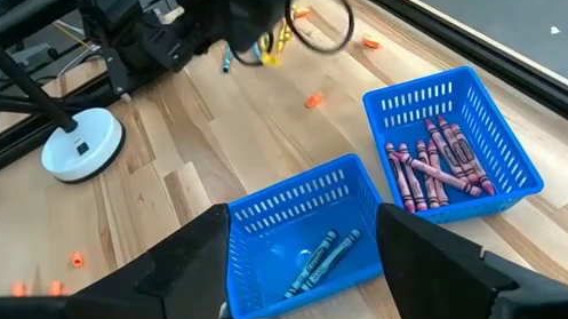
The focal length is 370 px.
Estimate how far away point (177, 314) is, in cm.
6.3
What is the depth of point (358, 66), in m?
0.51
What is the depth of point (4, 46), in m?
0.86
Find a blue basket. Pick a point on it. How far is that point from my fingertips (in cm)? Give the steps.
Where the fingertips would meet: at (309, 217), depth ~ 10.9 cm
Blue basket: at (326, 199), depth ~ 39.0 cm
Forward = object depth - fingertip depth = 39.0 - 10.9 = 28.1 cm
Right of the fingertips ~ 4.5 cm
Down from the fingertips ~ 2.9 cm
Total distance = sqrt(forward**2 + right**2 + down**2) = sqrt(28.1**2 + 4.5**2 + 2.9**2) = 28.6 cm
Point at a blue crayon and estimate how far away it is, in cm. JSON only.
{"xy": [324, 247], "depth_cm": 36.8}
